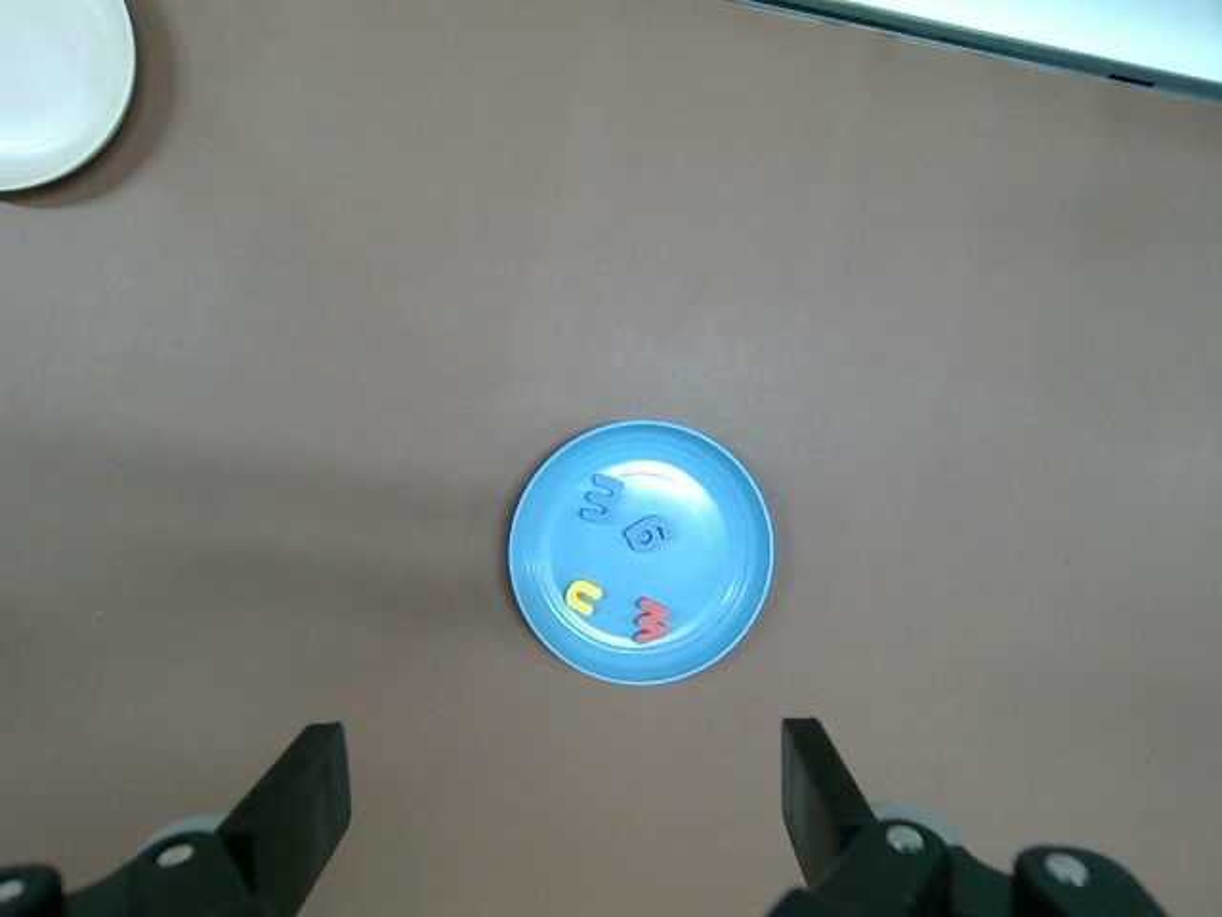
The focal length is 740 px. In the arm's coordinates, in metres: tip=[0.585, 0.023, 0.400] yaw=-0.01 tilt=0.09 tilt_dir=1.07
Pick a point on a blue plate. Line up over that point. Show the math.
Blue plate: pixel (642, 526)
Going straight down, the gripper lands at: (573, 522)
Gap right in the image ≈ 0.052 m
Gap up in the image ≈ -0.004 m
Image right, in the arm's axes = (cos(yaw), sin(yaw)) = (cos(-0.01), sin(-0.01)) = (1.000, -0.010)
Image up, in the arm's axes = (-sin(yaw), cos(yaw)) = (0.010, 1.000)
Move = gap right × image right + gap up × image up = 0.052 × (1.000, -0.010) + (-0.004) × (0.010, 1.000) = (0.052, -0.005) m
Goal = tip + move = (0.585, 0.023) + (0.052, -0.005) = (0.637, 0.018) m
Distance to move = √(0.052² + (-0.005)²) = 0.052 m
Lined up before moving (within 0.02 m)? 0.052 ≥ 0.02, so no
